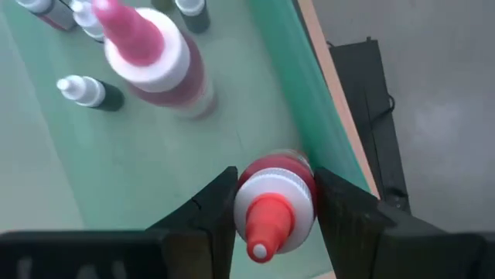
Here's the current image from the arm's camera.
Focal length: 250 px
[request] Planning a pinch grasp: is the bottle at (275, 197) narrower than the 2 inches finger gap? Reply YES or NO.
[reply] YES.
